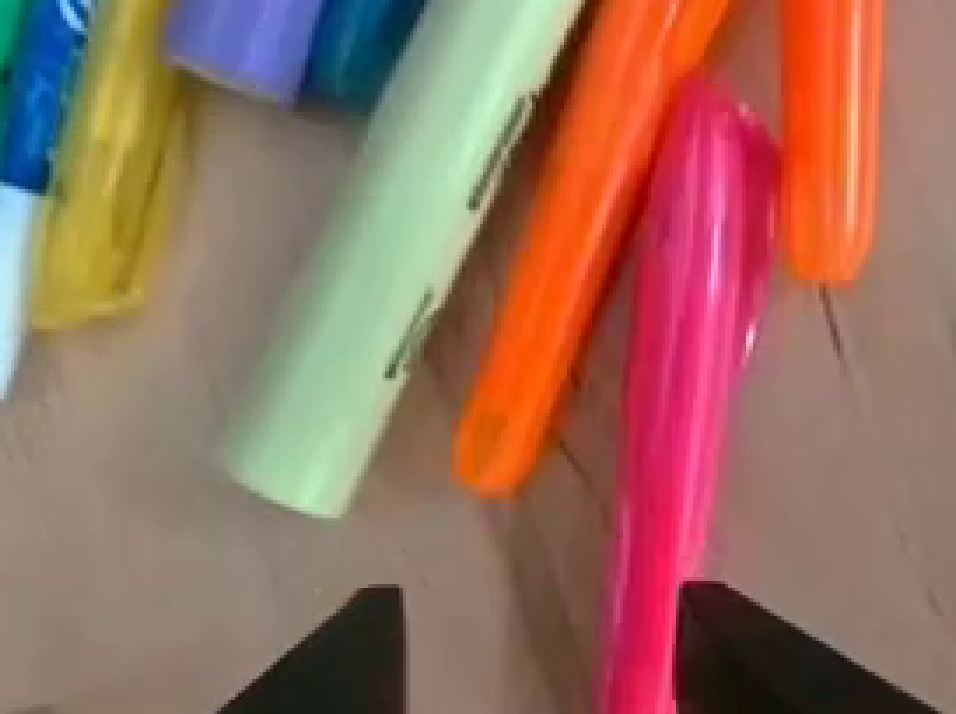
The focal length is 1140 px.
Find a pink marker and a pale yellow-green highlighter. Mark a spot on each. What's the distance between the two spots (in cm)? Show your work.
Pink marker: at (667, 435), depth ≈ 13.5 cm
Pale yellow-green highlighter: at (432, 155), depth ≈ 13.6 cm
Difference in the image plane ≈ 4.3 cm
Depth difference = 13.6 − 13.5 = 0.1 cm
Distance = √(difference in the image plane² + depth difference²) = √(4.3² + 0.1²) = 4.3 cm
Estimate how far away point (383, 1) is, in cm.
14.2
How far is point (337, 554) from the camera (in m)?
0.155
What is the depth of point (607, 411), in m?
0.146
